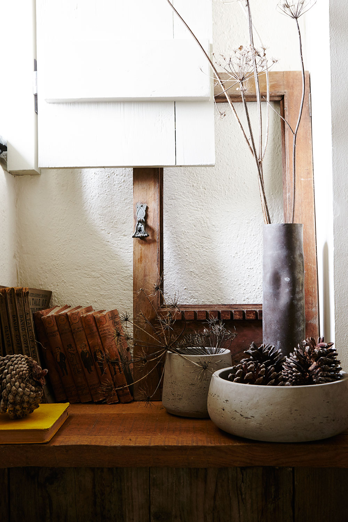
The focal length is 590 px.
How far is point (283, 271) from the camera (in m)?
1.212
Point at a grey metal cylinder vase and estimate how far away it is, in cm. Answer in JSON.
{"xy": [283, 286], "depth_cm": 121.3}
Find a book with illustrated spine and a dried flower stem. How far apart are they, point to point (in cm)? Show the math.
Book with illustrated spine: pixel (60, 354), depth ≈ 127.4 cm
Dried flower stem: pixel (297, 124), depth ≈ 126.6 cm
Difference in the image plane ≈ 71.6 cm
Depth difference = 127.4 − 126.6 = 0.8 cm
Straight-line distance = √(difference in the image plane² + depth difference²) = √(71.6² + 0.8²) = 71.6 cm
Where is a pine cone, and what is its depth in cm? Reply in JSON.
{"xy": [312, 364], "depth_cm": 108.1}
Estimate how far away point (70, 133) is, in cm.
134.4
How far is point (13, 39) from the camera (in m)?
1.405
